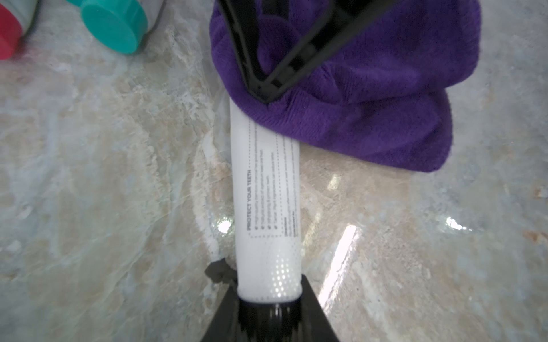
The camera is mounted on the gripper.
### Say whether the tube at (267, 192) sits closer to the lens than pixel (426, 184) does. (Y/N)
Y

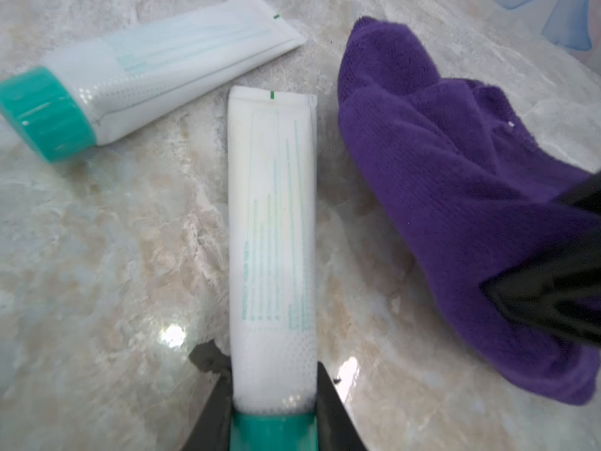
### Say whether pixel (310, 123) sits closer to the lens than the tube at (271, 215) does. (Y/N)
N

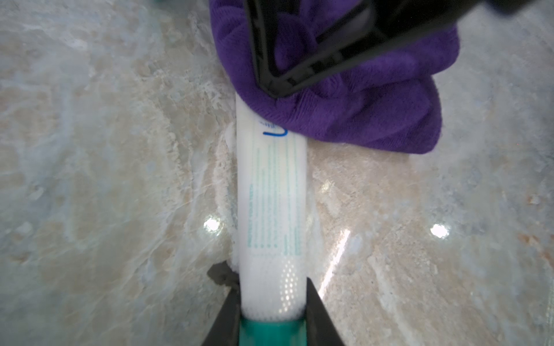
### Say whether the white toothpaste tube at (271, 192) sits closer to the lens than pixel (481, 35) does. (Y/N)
Y

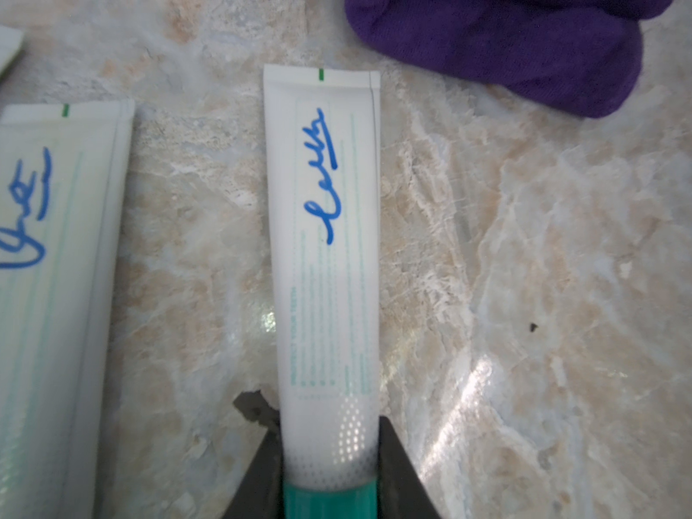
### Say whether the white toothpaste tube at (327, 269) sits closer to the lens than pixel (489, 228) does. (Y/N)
Y

